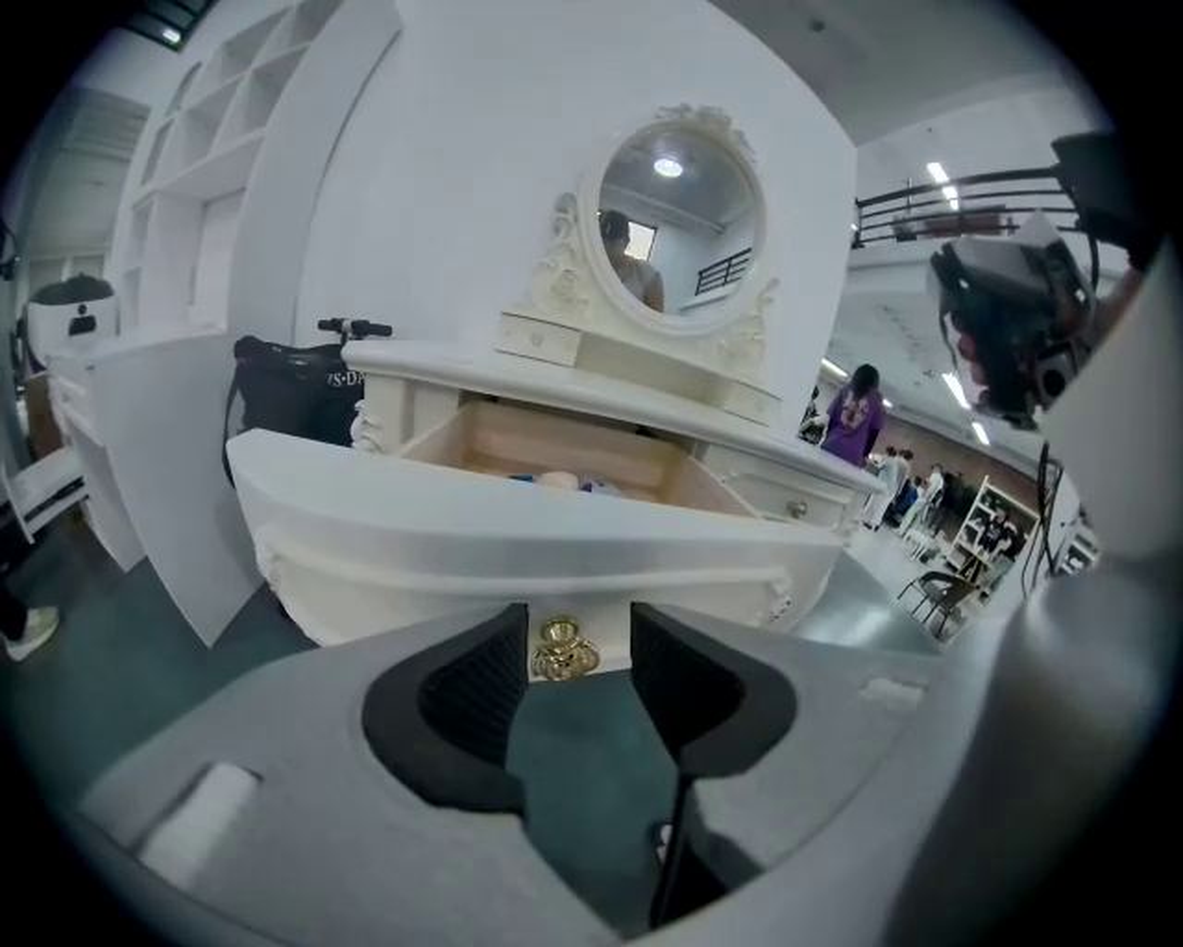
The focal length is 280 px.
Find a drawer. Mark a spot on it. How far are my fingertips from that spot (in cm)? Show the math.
Where the fingertips would meet: at (605, 597), depth ≈ 11.0 cm
Drawer: at (540, 341), depth ≈ 53.7 cm
Ahead = object depth - fingertip depth = 53.7 - 11.0 = 42.7 cm
Right of the fingertips ≈ -10.1 cm
Down from the fingertips ≈ -31.5 cm
Total distance = √(ahead² + right² + down²) = √(42.7² + (-10.1)² + (-31.5)²) = 54.0 cm
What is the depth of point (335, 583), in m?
0.090
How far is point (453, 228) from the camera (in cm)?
52.0
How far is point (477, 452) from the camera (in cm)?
38.6
